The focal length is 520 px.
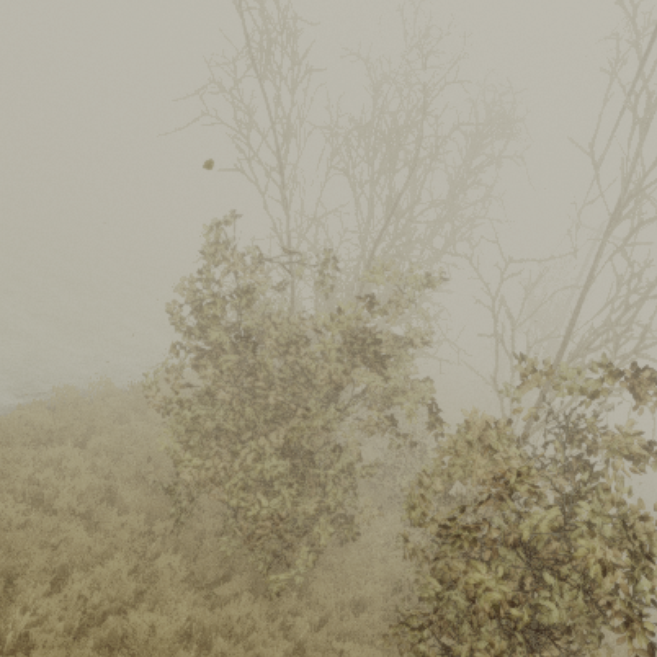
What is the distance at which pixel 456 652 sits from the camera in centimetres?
493

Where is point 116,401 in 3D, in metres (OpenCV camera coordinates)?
(-5.07, 1.84, 13.73)

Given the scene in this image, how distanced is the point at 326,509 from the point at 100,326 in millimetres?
16600

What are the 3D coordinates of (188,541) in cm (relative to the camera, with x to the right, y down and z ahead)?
(-224, 358, 902)

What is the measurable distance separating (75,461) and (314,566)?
4687 millimetres

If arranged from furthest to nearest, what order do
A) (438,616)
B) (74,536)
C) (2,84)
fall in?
(2,84) > (74,536) > (438,616)

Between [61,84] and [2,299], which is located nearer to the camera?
[2,299]

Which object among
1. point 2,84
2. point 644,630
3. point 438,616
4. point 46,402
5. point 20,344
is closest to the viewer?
point 644,630

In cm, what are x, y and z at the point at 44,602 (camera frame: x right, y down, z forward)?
(-351, 349, 711)

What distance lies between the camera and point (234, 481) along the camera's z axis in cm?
811

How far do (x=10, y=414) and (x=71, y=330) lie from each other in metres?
9.78

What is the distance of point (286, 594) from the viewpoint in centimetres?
906

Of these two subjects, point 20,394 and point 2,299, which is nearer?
point 20,394

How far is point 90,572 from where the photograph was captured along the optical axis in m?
7.92

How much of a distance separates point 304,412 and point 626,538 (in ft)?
15.8

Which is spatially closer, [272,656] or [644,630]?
[644,630]

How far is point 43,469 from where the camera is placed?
10141mm

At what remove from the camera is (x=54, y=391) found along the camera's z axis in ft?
42.5

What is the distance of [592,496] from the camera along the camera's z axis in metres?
4.26

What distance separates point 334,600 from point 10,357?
12200 mm
